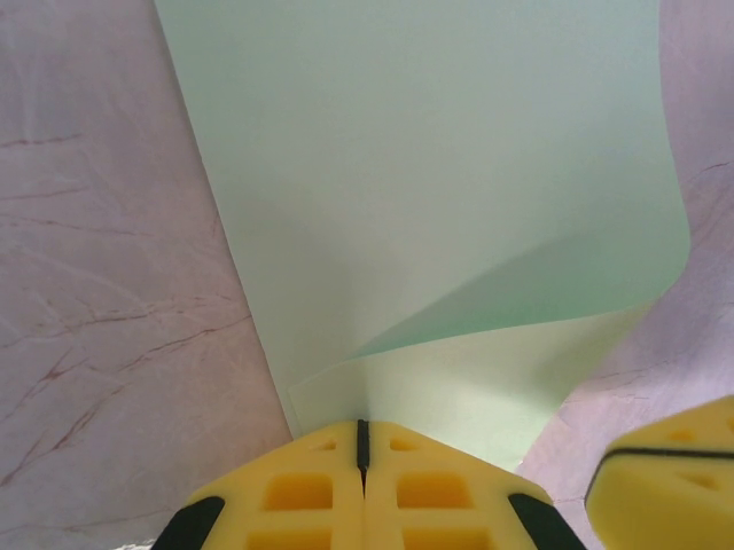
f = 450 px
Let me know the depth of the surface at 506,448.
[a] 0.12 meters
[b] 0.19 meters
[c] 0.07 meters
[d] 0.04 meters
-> a
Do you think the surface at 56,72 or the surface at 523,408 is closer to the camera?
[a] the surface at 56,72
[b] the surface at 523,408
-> a
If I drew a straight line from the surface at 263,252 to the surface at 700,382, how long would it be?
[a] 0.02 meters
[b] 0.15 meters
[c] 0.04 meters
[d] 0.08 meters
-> b
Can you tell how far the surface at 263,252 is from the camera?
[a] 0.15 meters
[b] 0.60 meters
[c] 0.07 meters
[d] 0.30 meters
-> c
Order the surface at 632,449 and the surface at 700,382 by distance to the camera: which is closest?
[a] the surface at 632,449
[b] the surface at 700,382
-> a
